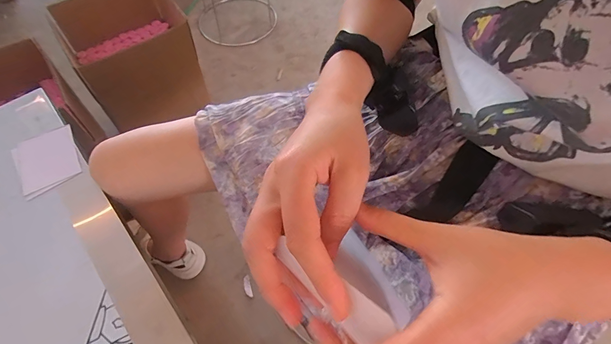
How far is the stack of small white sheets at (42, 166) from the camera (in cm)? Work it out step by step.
Opposite edges: (17, 172), (77, 148)
Actual span ≈ 10.0 cm
Apparent span = √((77 − 17)² + (172 − 148)²) = 65 px
Focal length ≈ 320 px
Distance from the camera = focal length × actual span ÷ apparent span = 320 × 10.0 ÷ 65 = 49.2 cm
